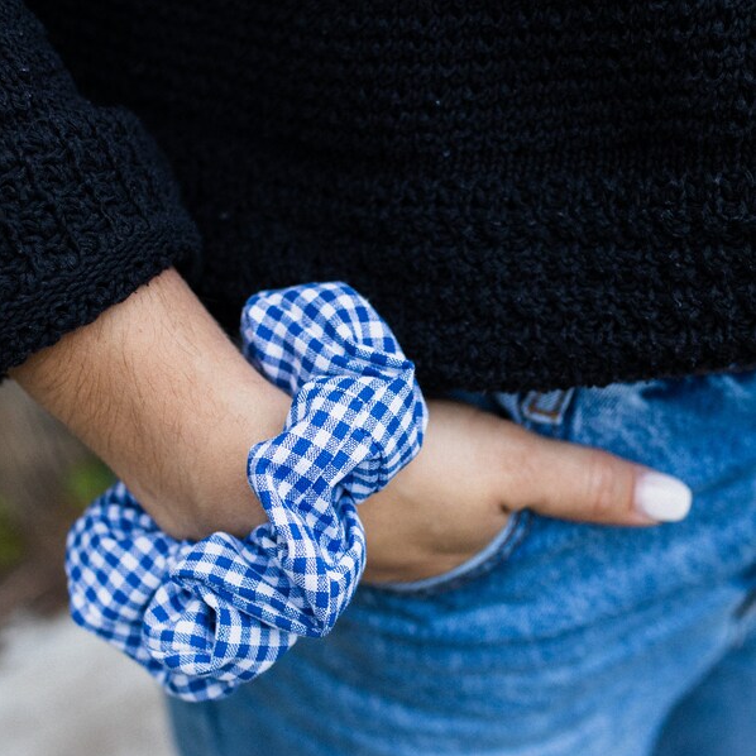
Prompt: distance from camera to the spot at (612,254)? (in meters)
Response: 0.42m

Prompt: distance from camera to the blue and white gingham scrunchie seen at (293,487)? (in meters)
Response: 0.41m

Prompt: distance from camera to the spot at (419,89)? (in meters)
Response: 0.42m

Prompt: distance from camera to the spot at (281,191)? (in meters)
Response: 0.46m

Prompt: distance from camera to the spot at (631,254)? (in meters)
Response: 0.41m

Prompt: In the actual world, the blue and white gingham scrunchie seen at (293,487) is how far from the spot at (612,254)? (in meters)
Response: 0.12m

